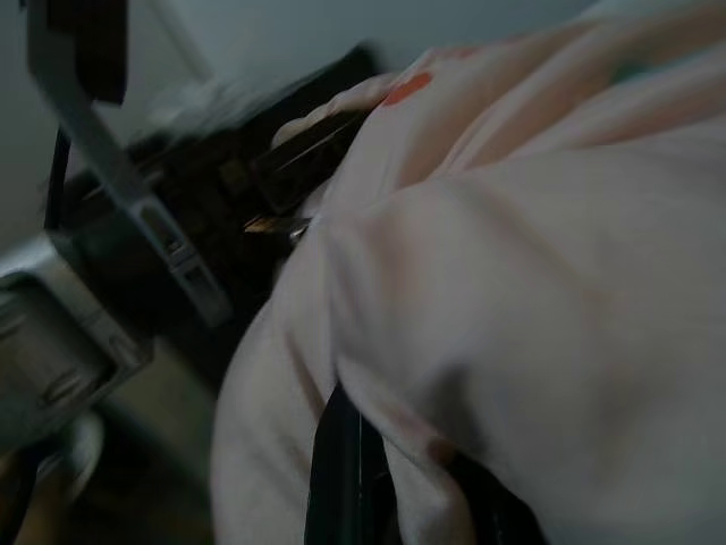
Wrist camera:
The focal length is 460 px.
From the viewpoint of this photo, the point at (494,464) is 0.06 m away.
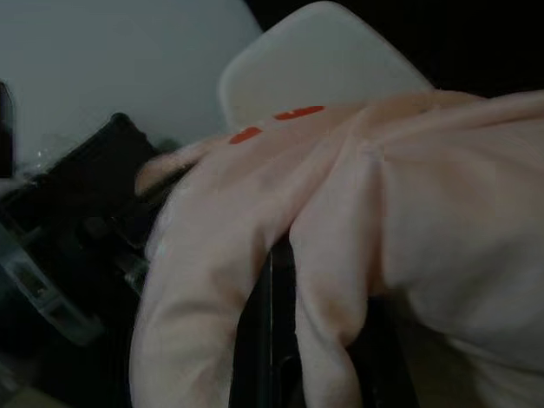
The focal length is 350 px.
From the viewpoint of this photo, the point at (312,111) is 0.14 m away.
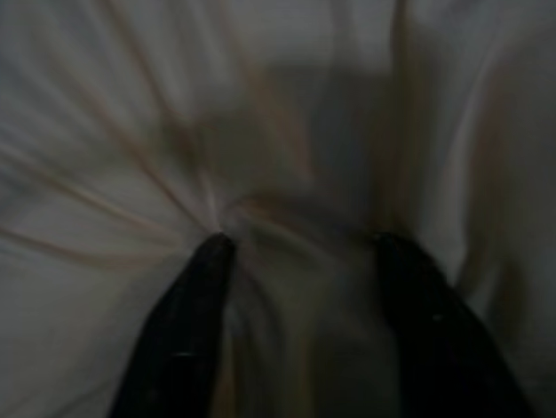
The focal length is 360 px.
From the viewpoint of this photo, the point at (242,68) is 0.09 m away.
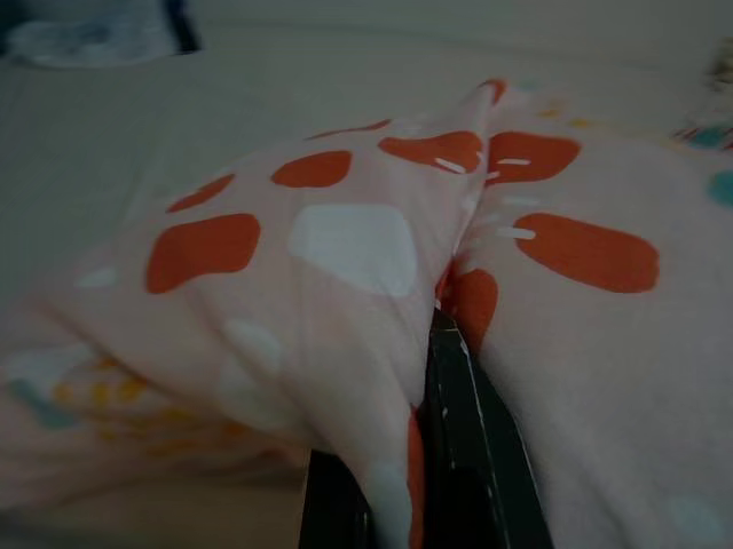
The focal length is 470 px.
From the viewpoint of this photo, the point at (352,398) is 0.07 m away.
